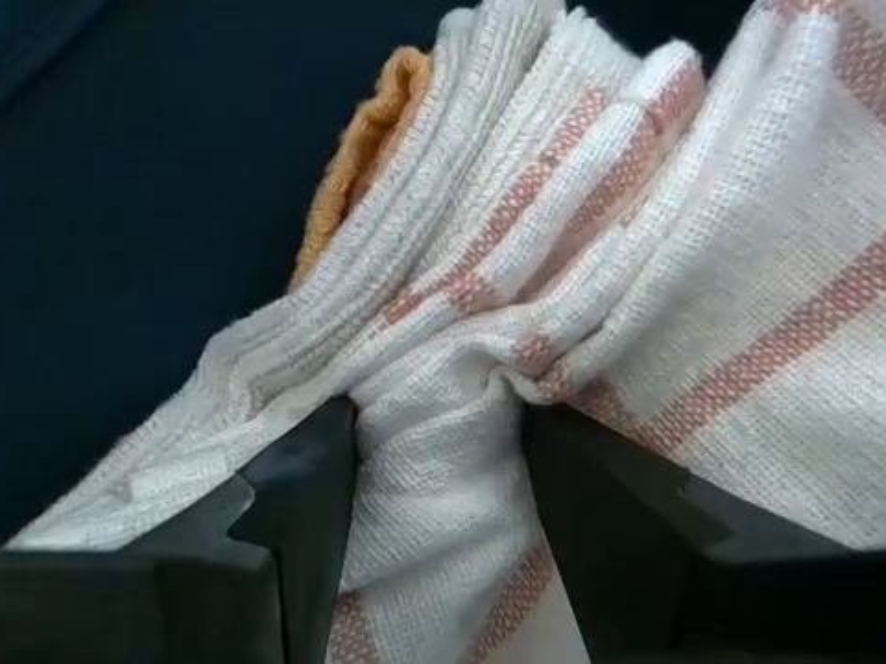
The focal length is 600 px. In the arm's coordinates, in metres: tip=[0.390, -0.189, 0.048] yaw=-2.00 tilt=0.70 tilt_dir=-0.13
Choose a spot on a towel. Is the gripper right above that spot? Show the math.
Towel: pixel (685, 277)
Going straight down, the gripper lands at: (445, 435)
Error right in the picture ≈ 0.040 m
Error up in the picture ≈ 0.019 m
Picture right, in the arm's axes = (cos(yaw), sin(yaw)) = (cos(-2.00), sin(-2.00)) = (-0.416, -0.909)
Picture up, in the arm's axes = (-sin(yaw), cos(yaw)) = (0.909, -0.416)
Move = error right * picture right + error up * picture up = 0.040 * (-0.416, -0.909) + 0.019 * (0.909, -0.416) = (0.001, -0.044) m
New position = tip + move = (0.390, -0.189) + (0.001, -0.044) = (0.391, -0.233) m
Distance to move = sqrt(0.001^2 + (-0.044)^2) = 0.044 m
Lined up (within 0.02 m)? 0.044 >= 0.02, so no
